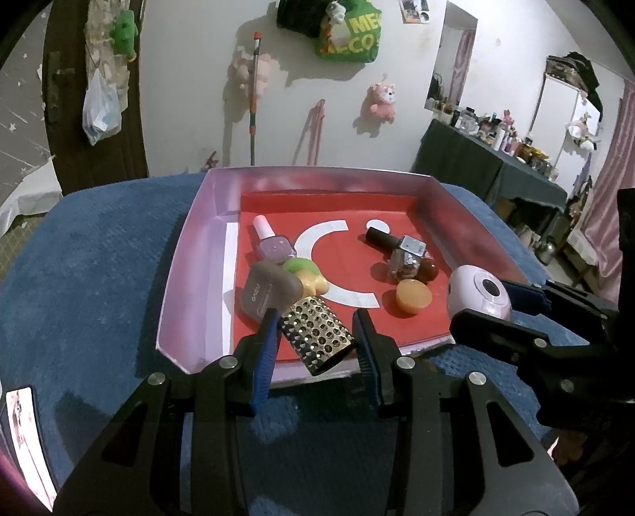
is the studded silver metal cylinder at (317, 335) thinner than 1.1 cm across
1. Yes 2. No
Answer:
2
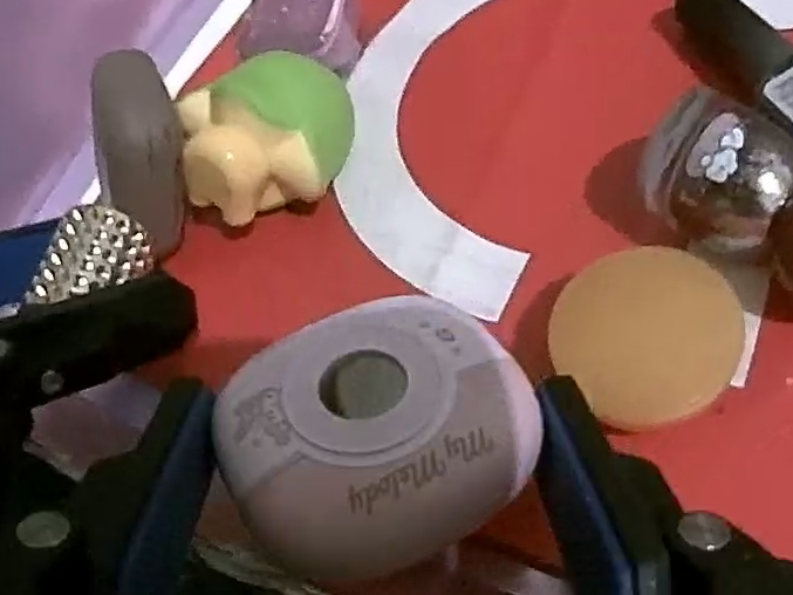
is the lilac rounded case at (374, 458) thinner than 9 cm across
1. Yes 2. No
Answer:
1
